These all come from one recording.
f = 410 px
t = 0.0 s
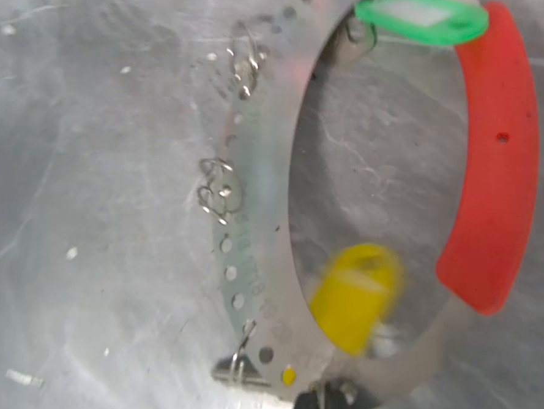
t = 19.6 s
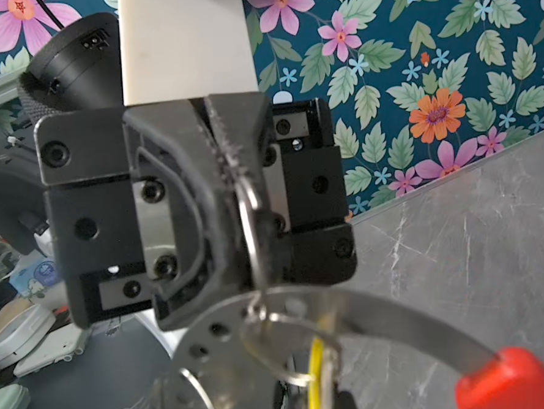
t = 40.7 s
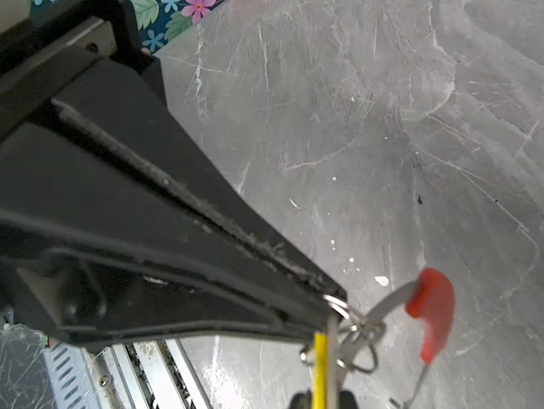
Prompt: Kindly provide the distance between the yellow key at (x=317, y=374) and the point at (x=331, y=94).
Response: ~44.7 cm

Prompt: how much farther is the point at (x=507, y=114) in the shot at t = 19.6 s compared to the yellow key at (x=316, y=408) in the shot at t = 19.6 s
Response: ~62.8 cm

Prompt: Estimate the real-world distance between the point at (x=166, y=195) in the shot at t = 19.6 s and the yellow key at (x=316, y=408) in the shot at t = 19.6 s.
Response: ~7.6 cm

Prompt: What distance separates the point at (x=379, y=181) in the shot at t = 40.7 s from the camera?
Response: ~43.0 cm

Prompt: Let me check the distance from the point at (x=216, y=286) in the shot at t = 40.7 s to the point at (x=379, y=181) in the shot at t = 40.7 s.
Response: ~36.1 cm

